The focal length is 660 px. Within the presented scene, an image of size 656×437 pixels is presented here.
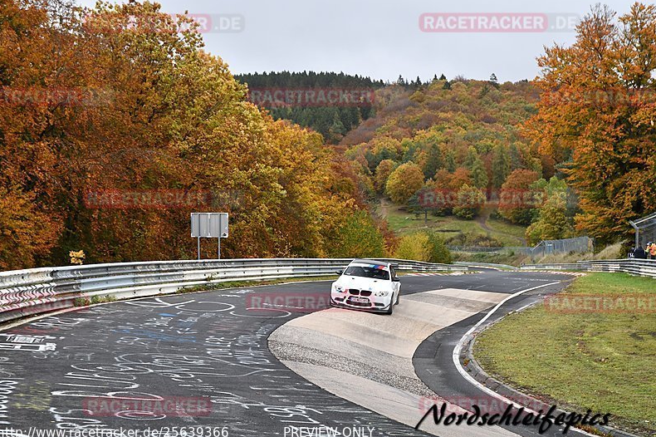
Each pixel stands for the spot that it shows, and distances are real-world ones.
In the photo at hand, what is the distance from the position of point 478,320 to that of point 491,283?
41.8 feet

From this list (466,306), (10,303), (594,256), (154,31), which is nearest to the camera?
(10,303)

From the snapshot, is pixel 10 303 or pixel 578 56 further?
pixel 578 56

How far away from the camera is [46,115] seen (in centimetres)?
2689

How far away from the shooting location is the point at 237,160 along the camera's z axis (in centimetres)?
3926

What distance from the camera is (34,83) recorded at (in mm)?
26550

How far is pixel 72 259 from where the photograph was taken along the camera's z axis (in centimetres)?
2432

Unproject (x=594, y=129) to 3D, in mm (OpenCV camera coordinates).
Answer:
(17873, -5975, 43888)

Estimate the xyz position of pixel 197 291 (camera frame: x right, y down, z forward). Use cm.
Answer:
(-452, 251, 2264)

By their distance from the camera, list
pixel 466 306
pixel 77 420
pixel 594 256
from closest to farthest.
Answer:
pixel 77 420 < pixel 466 306 < pixel 594 256

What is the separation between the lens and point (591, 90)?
144ft

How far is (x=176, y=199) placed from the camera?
3695 cm

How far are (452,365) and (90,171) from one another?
20.0m

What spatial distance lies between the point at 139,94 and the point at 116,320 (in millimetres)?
21945

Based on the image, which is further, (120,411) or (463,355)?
(463,355)

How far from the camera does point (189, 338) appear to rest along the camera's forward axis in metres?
12.9

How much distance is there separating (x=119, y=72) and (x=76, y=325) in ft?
73.7

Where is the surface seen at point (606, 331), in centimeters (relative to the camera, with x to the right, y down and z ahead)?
(676, 273, 1590)

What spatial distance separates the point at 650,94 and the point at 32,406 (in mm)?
44202

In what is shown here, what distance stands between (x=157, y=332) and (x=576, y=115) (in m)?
39.2

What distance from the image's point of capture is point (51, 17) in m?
29.0

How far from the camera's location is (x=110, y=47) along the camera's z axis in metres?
33.6
